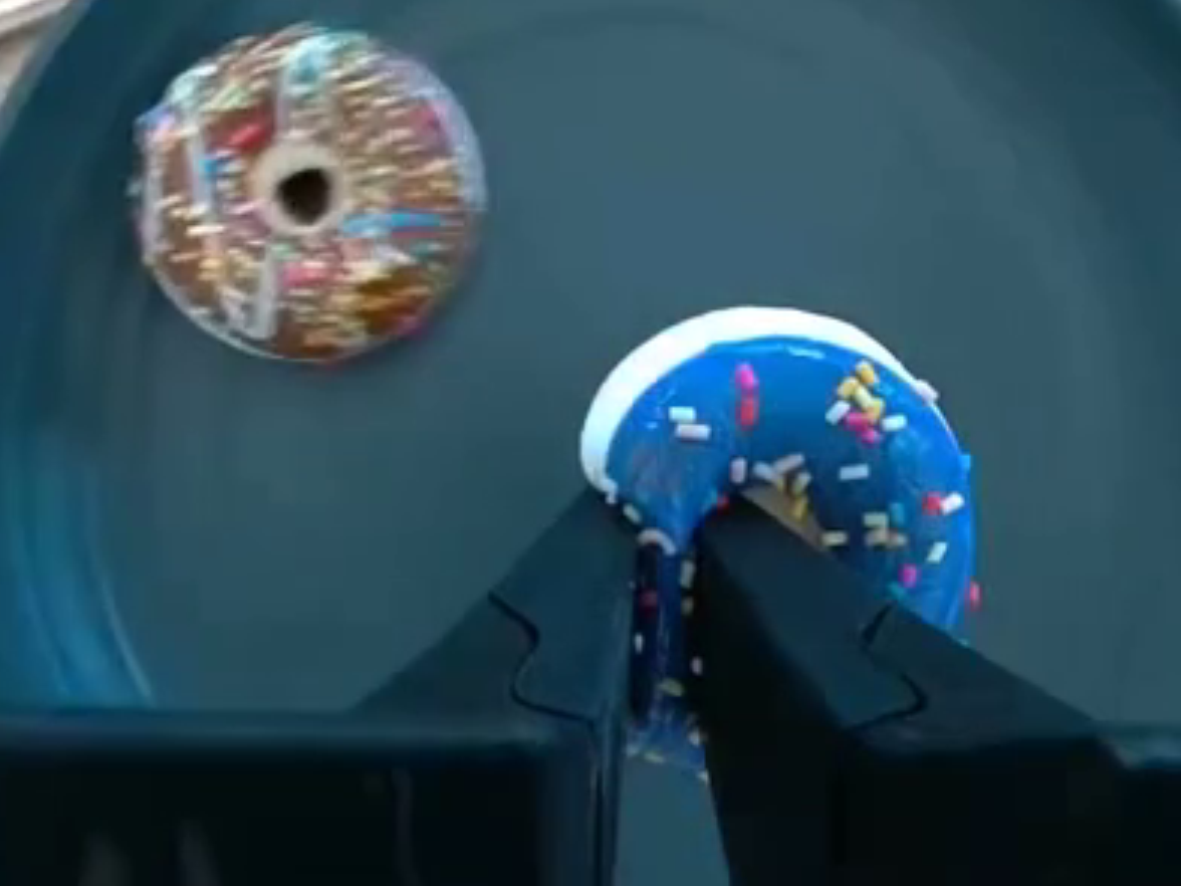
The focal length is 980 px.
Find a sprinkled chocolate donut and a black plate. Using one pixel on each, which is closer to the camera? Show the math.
Sprinkled chocolate donut: at (311, 167), depth ≈ 13.8 cm
Black plate: at (848, 94), depth ≈ 16.2 cm
Compare the depths: 13.8 < 16.2
Answer: sprinkled chocolate donut
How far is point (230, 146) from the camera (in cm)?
13.7
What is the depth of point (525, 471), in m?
0.151
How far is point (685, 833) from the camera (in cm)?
14.0
